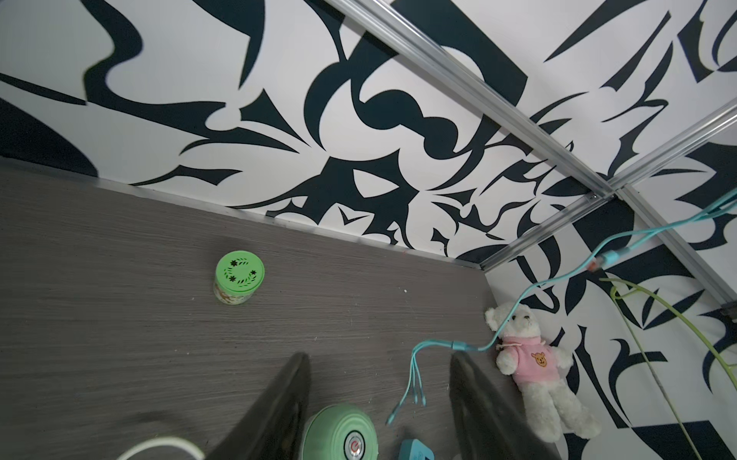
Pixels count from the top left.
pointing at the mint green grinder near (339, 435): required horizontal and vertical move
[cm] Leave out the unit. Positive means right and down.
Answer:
(-4.3, +25.7)
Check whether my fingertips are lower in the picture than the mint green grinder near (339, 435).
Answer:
no
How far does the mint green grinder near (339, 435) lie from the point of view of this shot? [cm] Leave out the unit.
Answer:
30.0
